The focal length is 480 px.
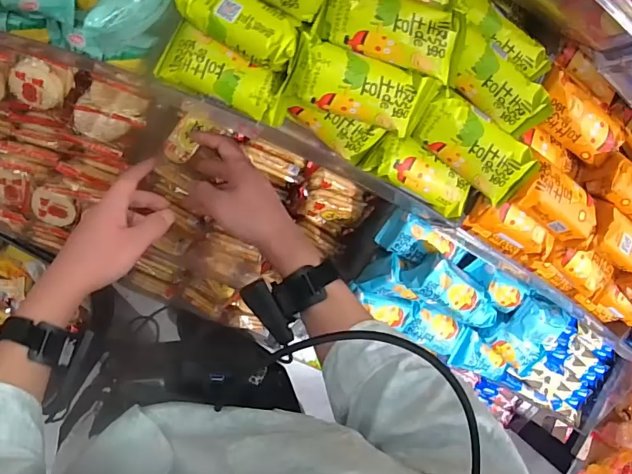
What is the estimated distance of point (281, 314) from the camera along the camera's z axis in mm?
465

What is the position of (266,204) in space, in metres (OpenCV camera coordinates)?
(-0.048, -0.032, 0.472)

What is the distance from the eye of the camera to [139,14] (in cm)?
30.9

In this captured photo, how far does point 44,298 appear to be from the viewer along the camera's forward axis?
13.79 inches

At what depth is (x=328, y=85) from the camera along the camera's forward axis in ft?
1.125

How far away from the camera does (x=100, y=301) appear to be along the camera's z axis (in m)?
0.944

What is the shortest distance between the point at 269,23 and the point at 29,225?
58.7 cm

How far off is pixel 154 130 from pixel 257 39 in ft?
0.822

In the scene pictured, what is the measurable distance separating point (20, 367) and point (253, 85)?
0.988 ft

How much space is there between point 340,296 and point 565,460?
676mm

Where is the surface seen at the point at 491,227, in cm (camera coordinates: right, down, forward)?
(16.4, -1.2, 41.8)

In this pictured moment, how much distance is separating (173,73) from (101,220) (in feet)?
0.503

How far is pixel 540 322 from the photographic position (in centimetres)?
56.6

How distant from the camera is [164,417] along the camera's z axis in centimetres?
37.0

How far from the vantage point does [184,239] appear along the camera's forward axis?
0.599 meters

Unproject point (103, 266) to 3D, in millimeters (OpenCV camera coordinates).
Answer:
(-187, 25, 389)

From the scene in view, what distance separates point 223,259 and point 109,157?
298 millimetres

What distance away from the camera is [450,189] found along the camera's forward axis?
410 mm
